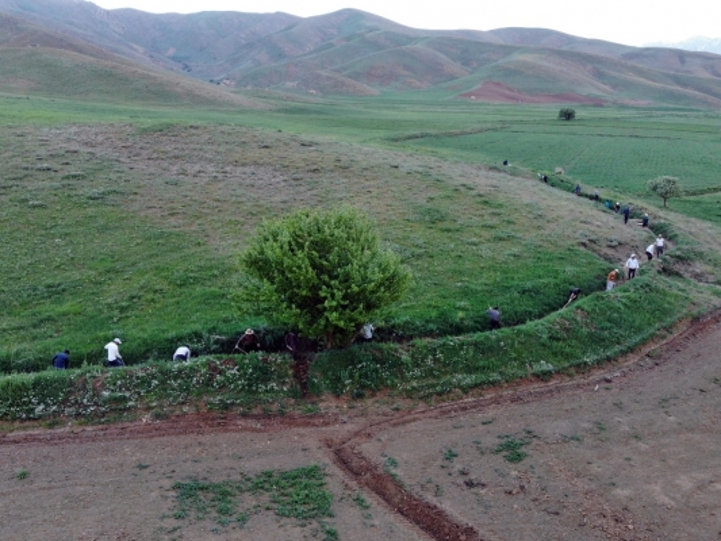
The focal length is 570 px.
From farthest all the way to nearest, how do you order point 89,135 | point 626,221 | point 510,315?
point 89,135, point 626,221, point 510,315

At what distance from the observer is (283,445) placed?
18961 mm

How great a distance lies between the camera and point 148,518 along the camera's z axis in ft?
50.4

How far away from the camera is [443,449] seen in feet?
61.5

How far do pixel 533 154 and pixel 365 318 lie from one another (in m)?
63.3

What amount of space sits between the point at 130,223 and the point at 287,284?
20678 mm

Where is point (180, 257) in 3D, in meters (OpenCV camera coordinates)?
(-10.33, -0.74, 32.89)

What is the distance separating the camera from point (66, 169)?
46738 mm

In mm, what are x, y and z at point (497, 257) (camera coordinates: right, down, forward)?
(8360, -789, 34389)

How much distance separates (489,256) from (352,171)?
21.8 meters

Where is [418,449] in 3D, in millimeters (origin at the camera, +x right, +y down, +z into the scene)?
(1942, 5968, 18810)

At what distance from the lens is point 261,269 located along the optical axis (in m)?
22.3

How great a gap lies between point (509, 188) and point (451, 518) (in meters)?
40.3

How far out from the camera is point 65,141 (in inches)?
2164

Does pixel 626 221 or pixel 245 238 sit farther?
pixel 626 221

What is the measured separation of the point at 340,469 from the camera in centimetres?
1778

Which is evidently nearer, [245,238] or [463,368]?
[463,368]

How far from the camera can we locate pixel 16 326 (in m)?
25.3

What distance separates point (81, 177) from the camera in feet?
148

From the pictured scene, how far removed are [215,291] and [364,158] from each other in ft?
105

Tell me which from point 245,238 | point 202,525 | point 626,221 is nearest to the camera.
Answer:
point 202,525

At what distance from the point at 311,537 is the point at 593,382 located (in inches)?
557

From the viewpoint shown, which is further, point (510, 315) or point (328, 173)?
point (328, 173)
